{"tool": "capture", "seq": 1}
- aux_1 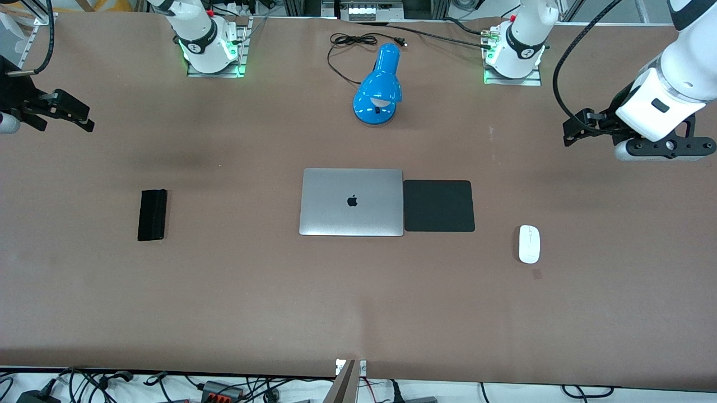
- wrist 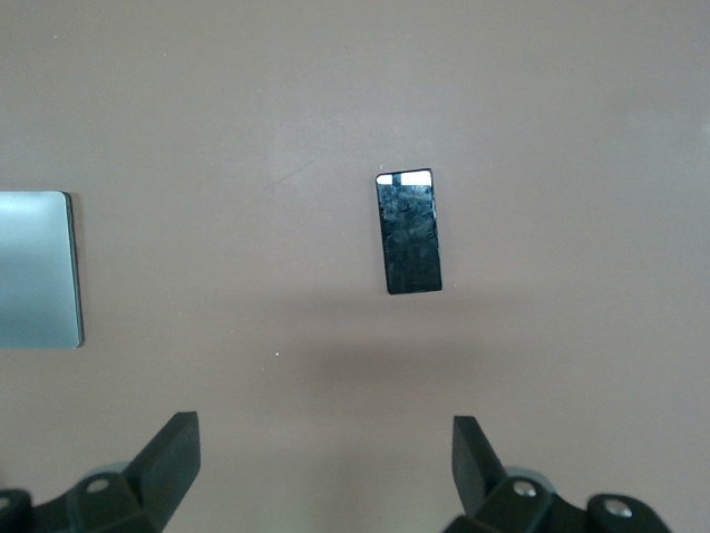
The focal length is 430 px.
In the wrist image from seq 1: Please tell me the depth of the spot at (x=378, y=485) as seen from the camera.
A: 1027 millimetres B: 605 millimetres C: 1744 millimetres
B
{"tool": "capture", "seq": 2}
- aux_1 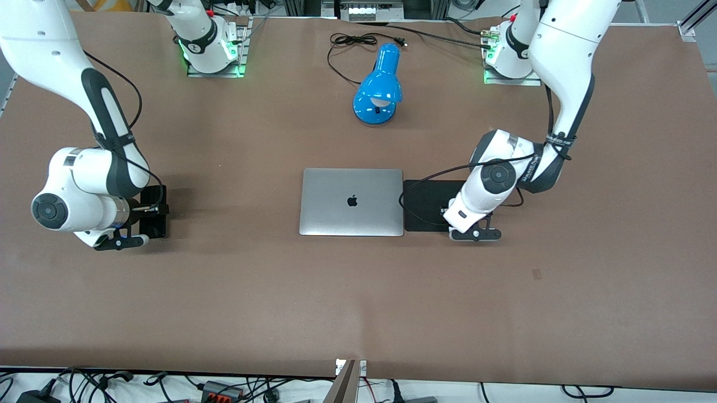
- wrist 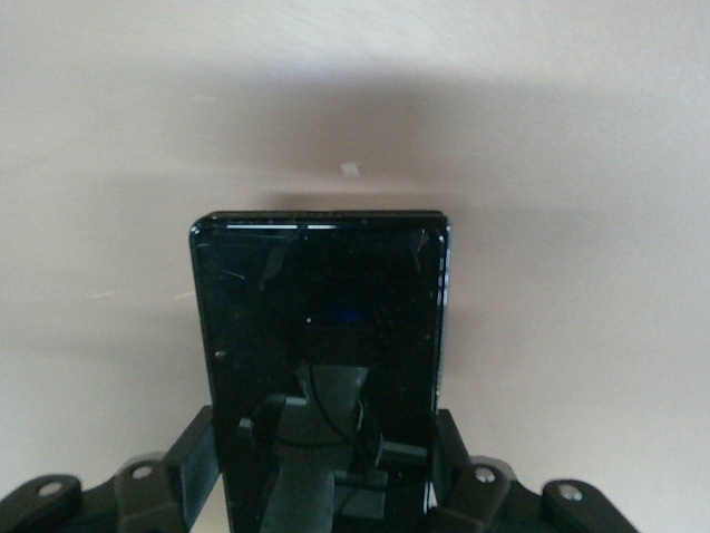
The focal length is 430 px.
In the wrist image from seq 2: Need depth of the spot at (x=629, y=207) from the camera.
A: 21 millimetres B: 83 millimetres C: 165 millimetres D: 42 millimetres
C
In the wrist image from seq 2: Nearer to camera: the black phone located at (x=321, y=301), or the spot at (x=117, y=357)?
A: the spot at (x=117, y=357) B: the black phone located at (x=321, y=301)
B
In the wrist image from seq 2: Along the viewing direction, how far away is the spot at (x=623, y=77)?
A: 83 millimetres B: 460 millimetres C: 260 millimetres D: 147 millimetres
D
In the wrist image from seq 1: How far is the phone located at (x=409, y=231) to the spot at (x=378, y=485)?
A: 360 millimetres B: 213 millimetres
A
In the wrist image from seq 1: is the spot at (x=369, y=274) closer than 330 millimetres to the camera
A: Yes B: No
B
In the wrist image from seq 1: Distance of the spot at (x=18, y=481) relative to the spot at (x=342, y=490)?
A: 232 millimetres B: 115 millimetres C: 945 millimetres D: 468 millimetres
D
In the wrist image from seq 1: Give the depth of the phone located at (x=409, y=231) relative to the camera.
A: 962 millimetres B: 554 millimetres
B
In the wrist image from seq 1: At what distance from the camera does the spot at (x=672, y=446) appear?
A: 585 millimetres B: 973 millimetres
A
